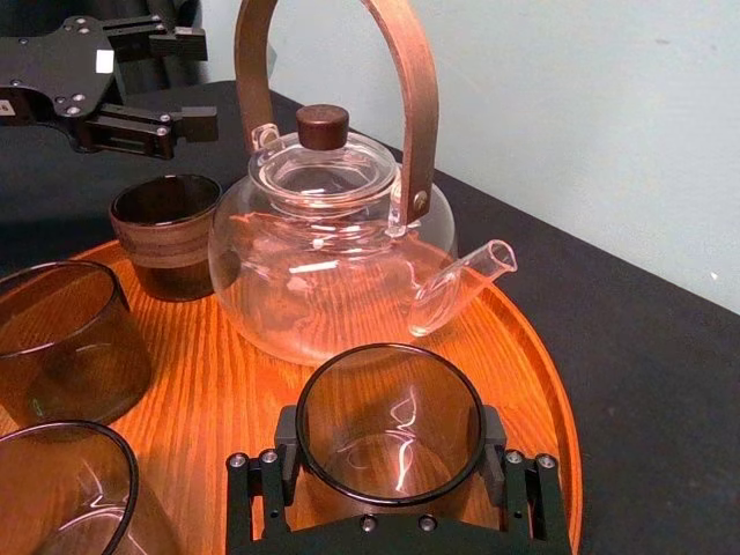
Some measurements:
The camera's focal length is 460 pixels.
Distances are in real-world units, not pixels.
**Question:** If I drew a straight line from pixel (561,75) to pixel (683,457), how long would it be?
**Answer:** 10 inches.

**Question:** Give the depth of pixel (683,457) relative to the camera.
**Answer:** 8 inches.

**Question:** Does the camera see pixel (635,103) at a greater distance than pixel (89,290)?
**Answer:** Yes.

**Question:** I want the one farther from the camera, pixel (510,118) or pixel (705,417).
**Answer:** Pixel (510,118).

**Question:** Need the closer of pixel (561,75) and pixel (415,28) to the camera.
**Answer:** Pixel (415,28).

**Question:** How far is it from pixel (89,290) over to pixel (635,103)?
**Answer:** 14 inches.

